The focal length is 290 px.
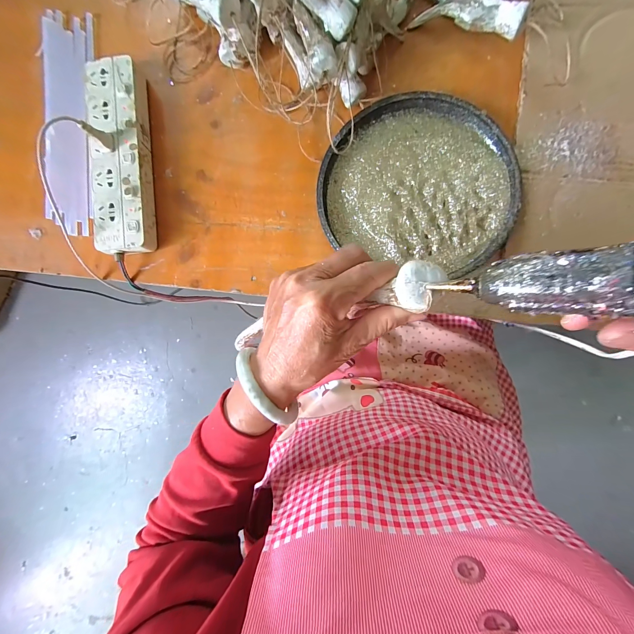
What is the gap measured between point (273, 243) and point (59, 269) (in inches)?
12.63

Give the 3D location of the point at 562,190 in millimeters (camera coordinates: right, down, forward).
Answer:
(289, -149, 346)

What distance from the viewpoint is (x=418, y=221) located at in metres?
0.362

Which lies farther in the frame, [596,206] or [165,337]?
[165,337]

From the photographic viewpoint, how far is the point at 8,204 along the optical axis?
41.1 centimetres

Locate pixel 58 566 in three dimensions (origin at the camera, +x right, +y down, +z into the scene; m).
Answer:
(-0.938, 0.904, 1.064)

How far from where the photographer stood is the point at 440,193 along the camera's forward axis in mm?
362

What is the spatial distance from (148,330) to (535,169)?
43.67 inches

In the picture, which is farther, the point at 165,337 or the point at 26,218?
the point at 165,337

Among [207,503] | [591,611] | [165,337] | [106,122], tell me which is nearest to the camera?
[591,611]

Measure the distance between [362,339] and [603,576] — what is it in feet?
0.601

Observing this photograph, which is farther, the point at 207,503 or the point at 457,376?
the point at 457,376

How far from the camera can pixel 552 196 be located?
0.347 metres

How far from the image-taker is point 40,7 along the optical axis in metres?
0.450

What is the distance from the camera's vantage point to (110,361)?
105.8 cm

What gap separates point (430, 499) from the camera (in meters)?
0.218

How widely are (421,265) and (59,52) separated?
0.616 metres

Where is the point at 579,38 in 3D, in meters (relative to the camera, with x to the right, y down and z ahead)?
(0.311, -0.331, 0.348)

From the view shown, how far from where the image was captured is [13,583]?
1.080 m

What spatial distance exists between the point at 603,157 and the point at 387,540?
18.23 inches

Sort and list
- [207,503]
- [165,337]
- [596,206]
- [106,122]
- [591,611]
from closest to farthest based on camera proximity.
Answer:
1. [591,611]
2. [207,503]
3. [596,206]
4. [106,122]
5. [165,337]

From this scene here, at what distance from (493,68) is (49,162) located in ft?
2.009

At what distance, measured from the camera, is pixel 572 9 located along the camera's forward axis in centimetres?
35.1
